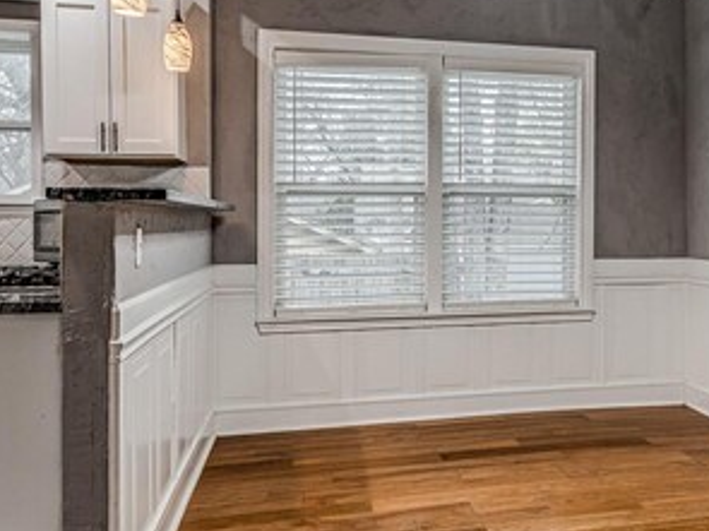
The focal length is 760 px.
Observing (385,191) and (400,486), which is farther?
(385,191)

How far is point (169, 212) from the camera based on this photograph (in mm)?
2759

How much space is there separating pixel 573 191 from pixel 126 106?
8.06 ft

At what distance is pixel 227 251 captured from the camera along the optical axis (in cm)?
432

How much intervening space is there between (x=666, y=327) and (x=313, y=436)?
2190 millimetres

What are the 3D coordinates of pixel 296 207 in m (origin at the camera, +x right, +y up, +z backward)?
(-0.29, 0.32, -4.35)

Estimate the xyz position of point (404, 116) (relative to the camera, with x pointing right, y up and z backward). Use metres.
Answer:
(0.30, 0.85, -4.33)

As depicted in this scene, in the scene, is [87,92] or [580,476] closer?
[580,476]

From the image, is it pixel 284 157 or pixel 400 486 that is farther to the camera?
pixel 284 157

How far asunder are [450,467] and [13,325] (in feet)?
6.61

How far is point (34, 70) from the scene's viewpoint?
4607 millimetres

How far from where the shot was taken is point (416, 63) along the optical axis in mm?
4289

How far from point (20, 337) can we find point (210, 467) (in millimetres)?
1704

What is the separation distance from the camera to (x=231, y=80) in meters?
4.26

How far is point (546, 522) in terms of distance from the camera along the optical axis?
9.37ft

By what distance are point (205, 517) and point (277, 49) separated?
2.41 m

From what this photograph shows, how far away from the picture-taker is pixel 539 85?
436cm

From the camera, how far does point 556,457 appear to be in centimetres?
359

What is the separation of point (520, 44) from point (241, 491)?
2793mm

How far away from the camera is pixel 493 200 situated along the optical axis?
4404mm

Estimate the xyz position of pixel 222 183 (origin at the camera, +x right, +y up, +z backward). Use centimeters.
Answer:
(-67, 44, -430)
